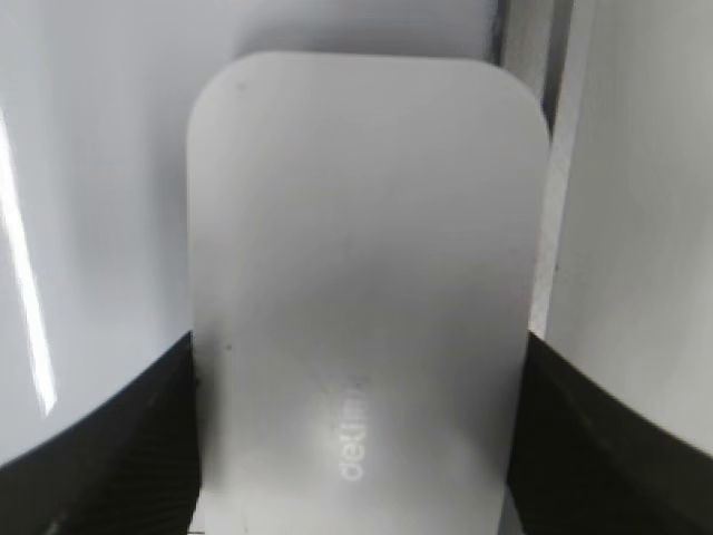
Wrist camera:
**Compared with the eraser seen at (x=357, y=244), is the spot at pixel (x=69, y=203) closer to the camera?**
no

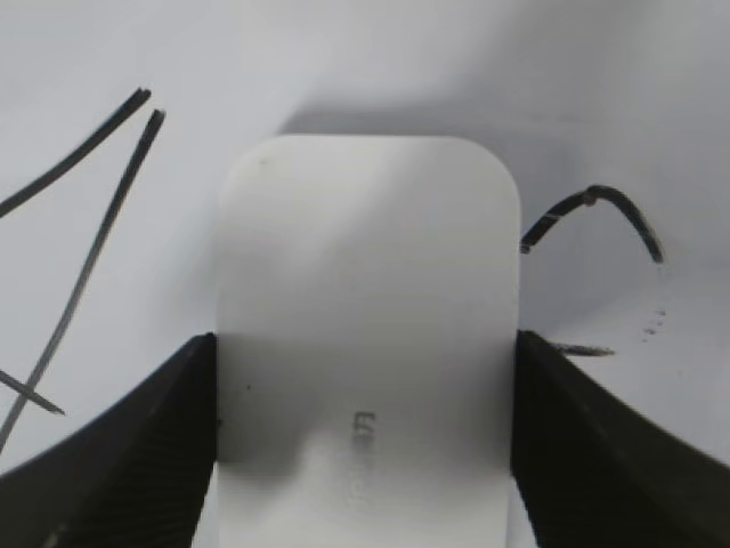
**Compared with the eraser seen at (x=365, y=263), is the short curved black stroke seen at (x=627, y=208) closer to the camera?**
no

